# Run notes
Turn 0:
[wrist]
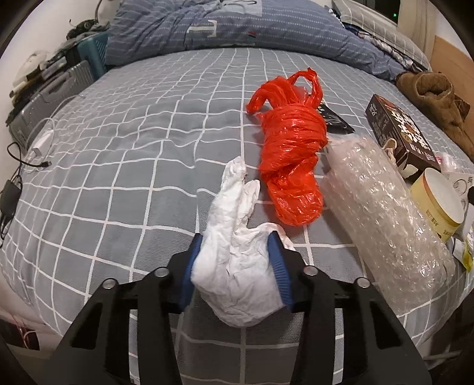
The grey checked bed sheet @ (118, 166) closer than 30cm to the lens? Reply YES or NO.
YES

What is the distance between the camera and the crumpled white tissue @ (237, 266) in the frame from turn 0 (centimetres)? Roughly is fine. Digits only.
9

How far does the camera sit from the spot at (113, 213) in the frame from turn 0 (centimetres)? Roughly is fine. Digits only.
14

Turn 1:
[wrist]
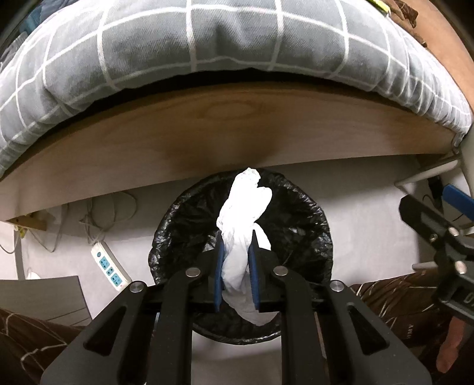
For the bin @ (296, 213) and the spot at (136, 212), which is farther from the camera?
spot at (136, 212)

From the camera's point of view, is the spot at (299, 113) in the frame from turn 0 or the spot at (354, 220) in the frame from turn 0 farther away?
spot at (299, 113) in the frame from turn 0

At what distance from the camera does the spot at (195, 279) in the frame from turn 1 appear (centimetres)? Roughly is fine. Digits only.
7

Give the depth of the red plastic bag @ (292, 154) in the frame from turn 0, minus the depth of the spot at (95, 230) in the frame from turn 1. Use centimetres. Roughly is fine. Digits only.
-34

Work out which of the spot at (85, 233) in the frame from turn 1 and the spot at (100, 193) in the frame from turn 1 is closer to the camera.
spot at (100, 193) in the frame from turn 1

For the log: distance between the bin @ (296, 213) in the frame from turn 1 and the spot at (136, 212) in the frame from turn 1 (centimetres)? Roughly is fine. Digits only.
46

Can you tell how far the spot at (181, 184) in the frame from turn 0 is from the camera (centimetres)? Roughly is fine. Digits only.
15

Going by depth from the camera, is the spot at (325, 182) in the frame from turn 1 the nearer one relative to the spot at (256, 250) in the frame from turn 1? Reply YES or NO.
NO

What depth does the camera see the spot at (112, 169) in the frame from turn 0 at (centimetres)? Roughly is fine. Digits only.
17

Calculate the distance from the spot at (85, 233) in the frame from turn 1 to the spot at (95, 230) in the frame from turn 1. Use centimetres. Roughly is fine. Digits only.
6

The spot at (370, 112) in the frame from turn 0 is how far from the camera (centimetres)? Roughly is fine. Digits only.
22

